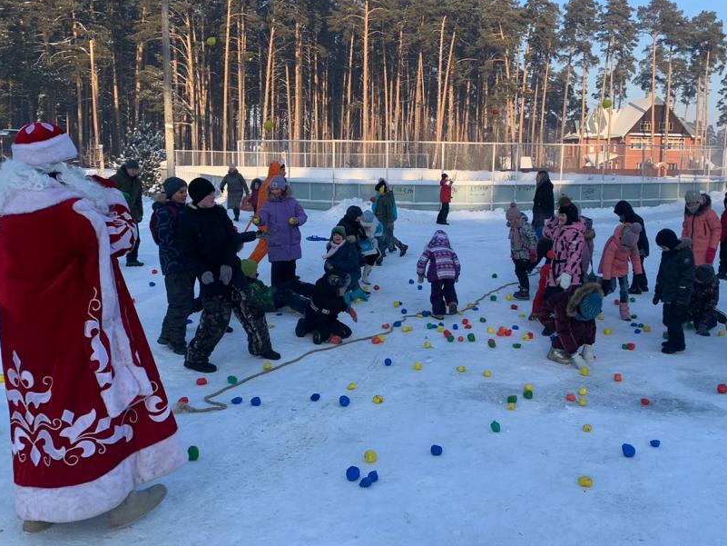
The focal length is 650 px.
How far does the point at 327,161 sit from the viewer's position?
86.3 feet

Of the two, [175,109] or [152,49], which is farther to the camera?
[152,49]

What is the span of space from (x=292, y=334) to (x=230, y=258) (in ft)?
7.07

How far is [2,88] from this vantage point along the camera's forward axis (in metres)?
45.4

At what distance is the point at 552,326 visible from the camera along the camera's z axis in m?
7.92

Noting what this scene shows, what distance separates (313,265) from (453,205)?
1190 centimetres

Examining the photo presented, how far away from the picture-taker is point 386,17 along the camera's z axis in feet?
152

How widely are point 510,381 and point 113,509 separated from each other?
395cm

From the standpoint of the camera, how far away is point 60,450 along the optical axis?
138 inches

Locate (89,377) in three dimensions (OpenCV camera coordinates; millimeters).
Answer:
(-1440, 547, 3561)

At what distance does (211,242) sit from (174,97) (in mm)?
39826

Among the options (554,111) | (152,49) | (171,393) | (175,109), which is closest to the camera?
(171,393)

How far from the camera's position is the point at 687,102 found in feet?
236

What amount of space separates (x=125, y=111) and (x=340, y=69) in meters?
18.3

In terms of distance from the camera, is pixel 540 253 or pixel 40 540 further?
pixel 540 253

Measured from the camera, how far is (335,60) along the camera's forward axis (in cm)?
5702

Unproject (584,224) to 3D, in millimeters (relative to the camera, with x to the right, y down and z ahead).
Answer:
(2675, -581, 7705)

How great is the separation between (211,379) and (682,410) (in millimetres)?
4403

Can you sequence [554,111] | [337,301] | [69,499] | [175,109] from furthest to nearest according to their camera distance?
1. [554,111]
2. [175,109]
3. [337,301]
4. [69,499]

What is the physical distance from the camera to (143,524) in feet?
12.6

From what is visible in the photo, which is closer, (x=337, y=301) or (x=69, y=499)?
(x=69, y=499)

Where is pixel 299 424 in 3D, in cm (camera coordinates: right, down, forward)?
(-52, 123, 538)

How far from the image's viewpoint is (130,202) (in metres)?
10.8
